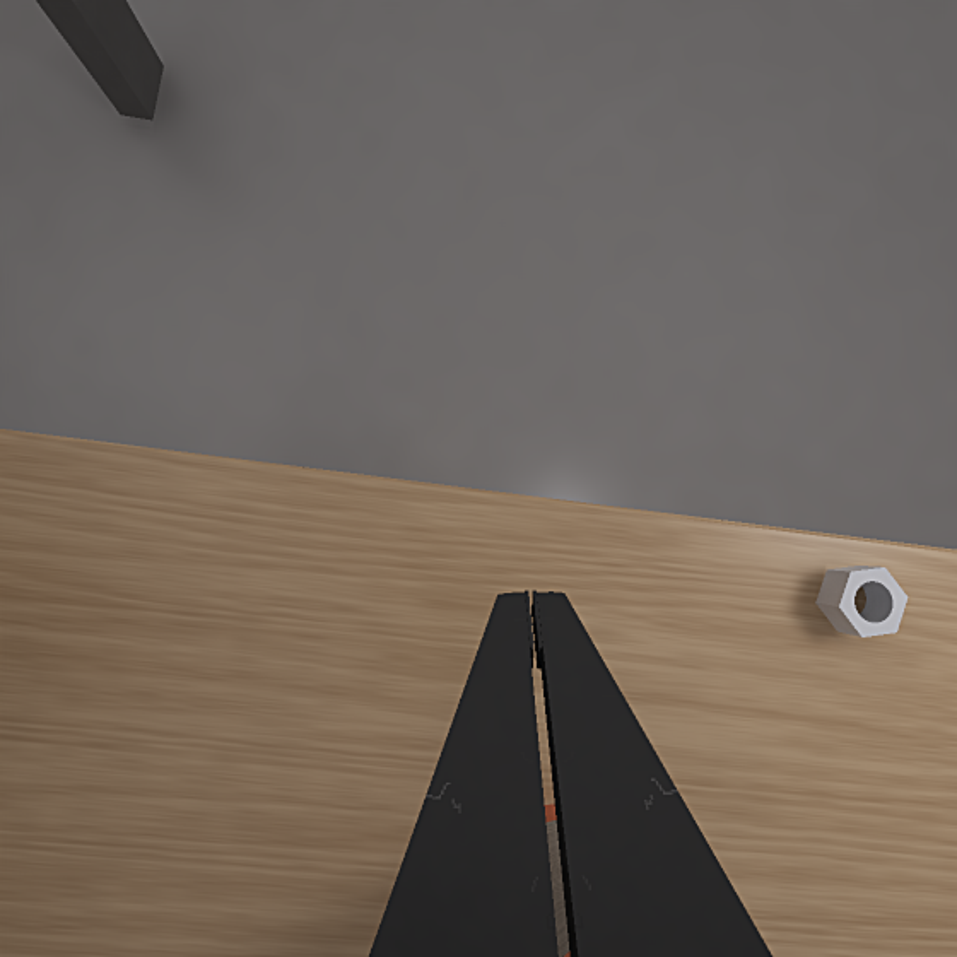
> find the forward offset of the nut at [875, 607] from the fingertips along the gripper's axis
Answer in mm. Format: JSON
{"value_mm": 90}
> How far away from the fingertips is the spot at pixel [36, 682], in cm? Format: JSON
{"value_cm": 25.5}
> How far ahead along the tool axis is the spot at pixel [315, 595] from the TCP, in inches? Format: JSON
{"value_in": 3.4}
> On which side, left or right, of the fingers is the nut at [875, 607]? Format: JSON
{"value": "right"}
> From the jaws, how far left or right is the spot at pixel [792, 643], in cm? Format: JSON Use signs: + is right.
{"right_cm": 15.0}
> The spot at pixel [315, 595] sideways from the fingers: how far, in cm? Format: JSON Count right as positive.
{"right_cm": -9.0}
